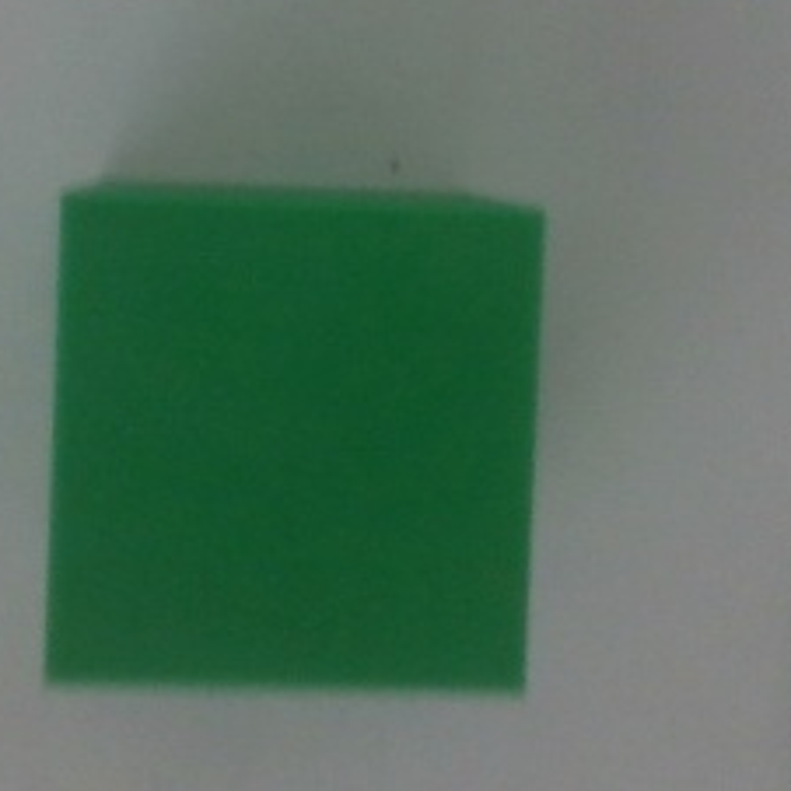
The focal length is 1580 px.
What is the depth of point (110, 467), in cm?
16.0
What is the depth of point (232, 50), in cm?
20.9
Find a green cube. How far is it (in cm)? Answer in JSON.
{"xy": [295, 323], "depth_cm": 16.1}
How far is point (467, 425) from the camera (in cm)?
16.9
